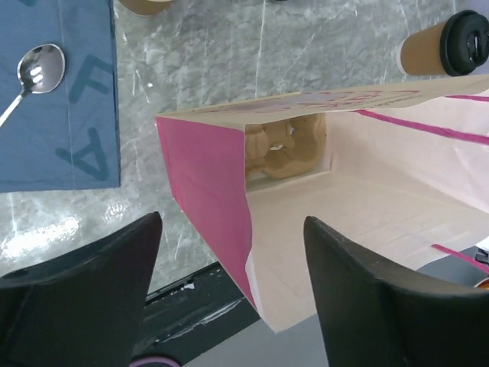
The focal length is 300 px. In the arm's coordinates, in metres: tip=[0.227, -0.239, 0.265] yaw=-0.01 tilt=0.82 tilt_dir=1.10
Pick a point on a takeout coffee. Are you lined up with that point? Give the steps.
Takeout coffee: pixel (452, 47)
Spot straight below the gripper: (153, 168)
Error right in the picture ≈ 0.389 m
Error up in the picture ≈ 0.164 m
Picture right, in the arm's axes = (cos(yaw), sin(yaw)) = (cos(-0.01), sin(-0.01)) = (1.000, -0.010)
Picture up, in the arm's axes = (-sin(yaw), cos(yaw)) = (0.010, 1.000)
Move = error right · picture right + error up · picture up = 0.389 · (1.000, -0.010) + 0.164 · (0.010, 1.000) = (0.391, 0.160) m
New position = tip + move = (0.227, -0.239) + (0.391, 0.160) = (0.618, -0.079) m
Length of the move = √(0.391² + 0.160²) = 0.422 m
Lined up (within 0.02 m)? 0.422 ≥ 0.02, so no
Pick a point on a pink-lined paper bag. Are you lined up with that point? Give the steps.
Pink-lined paper bag: pixel (398, 181)
Spot straight below the gripper: (153, 168)
Error right in the picture ≈ 0.217 m
Error up in the picture ≈ -0.004 m
Picture right, in the arm's axes = (cos(yaw), sin(yaw)) = (cos(-0.01), sin(-0.01)) = (1.000, -0.010)
Picture up, in the arm's axes = (-sin(yaw), cos(yaw)) = (0.010, 1.000)
Move = error right · picture right + error up · picture up = 0.217 · (1.000, -0.010) + (-0.004) · (0.010, 1.000) = (0.217, -0.006) m
New position = tip + move = (0.227, -0.239) + (0.217, -0.006) = (0.444, -0.245) m
Length of the move = √(0.217² + (-0.006)²) = 0.217 m
Lined up (within 0.02 m)? 0.217 ≥ 0.02, so no
